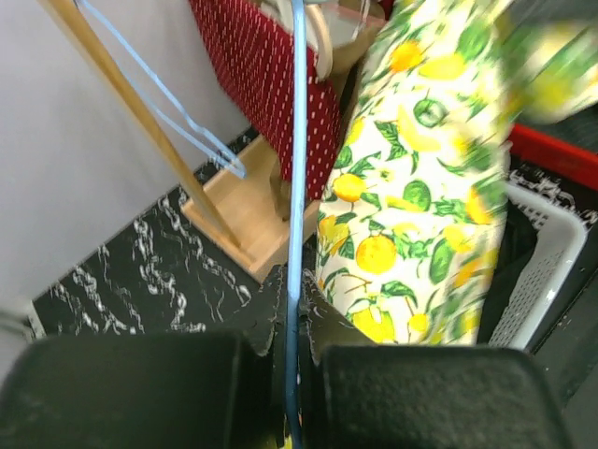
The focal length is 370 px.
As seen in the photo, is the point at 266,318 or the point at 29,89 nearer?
the point at 266,318

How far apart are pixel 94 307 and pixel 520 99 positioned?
0.785 m

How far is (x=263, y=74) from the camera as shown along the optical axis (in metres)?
0.511

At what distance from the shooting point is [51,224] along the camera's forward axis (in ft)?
2.321

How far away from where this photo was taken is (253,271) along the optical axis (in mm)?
631

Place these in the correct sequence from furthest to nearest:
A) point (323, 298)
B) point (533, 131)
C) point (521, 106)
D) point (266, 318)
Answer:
1. point (533, 131)
2. point (521, 106)
3. point (323, 298)
4. point (266, 318)

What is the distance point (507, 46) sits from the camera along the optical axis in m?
0.209

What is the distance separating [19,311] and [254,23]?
0.750 meters

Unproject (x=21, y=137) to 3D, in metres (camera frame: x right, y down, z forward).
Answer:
(-0.455, -0.148, 0.589)

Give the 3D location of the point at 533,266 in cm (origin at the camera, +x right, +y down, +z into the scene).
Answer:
(35.9, 5.9, 55.4)

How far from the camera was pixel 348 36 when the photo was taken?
59.0cm

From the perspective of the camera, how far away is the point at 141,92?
0.679 m

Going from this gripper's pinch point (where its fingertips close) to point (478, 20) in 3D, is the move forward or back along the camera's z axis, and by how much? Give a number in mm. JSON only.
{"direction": "forward", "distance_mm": 64}

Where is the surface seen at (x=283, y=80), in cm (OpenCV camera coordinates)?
(-2.2, -19.6, 48.4)

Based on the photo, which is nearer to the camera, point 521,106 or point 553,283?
point 521,106

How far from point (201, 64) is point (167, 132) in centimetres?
15.6

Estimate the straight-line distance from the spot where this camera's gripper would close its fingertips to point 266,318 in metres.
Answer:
0.059

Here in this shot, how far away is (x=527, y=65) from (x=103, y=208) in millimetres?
780

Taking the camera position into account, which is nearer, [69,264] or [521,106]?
[521,106]

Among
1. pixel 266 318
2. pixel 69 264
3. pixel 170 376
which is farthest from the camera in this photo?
pixel 69 264

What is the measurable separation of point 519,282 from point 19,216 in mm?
864

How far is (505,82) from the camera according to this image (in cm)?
21.9

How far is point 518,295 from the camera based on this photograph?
0.536 meters

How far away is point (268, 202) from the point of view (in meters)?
0.761

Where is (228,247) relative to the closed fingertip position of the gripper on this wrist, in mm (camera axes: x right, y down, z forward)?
(-130, 16, 520)

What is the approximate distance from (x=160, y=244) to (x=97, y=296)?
0.161 m

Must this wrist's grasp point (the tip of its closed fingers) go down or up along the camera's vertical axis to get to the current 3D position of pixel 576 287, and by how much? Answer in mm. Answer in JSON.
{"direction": "down", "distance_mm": 72}
